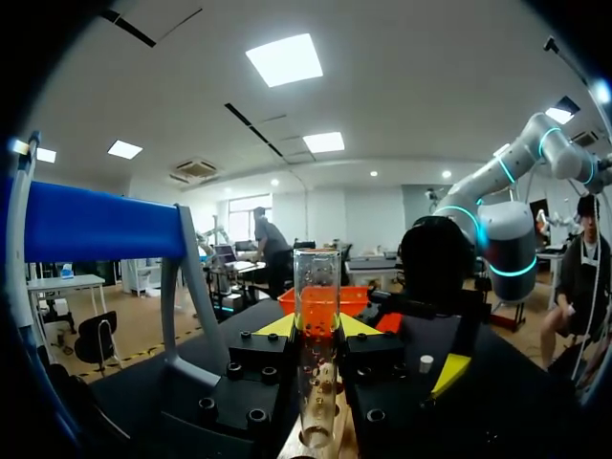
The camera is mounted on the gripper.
<question>Compare the depth of the point at column 426, row 105 and the point at column 358, row 201; which is closer to the camera?
a) the point at column 358, row 201
b) the point at column 426, row 105</question>
<answer>b</answer>
<question>Measure how far the point at column 387, row 139 and the point at column 426, row 105 are from each other.
a) 0.66 m
b) 1.74 m
c) 2.84 m
d) 1.07 m</question>
<answer>d</answer>
<question>In this picture, how far from the camera is the point at column 387, row 139?
a) 0.78 m
b) 1.89 m
c) 2.92 m
d) 1.22 m</question>
<answer>c</answer>
<question>Camera distance of the point at column 266, row 157?
a) 1.93 m
b) 3.53 m
c) 11.90 m
d) 6.49 m</question>
<answer>b</answer>
<question>How far do you reckon the point at column 358, row 201 is from the point at column 266, row 157?
a) 1.46 m
b) 2.68 m</question>
<answer>b</answer>
<question>Please identify which of the point at column 274, row 179 and the point at column 241, row 134 is nearest the camera.
a) the point at column 274, row 179
b) the point at column 241, row 134</question>
<answer>b</answer>
<question>Could you estimate how far the point at column 390, row 271 is from the camera?
a) 2.58 m
b) 3.94 m
c) 1.69 m</question>
<answer>c</answer>
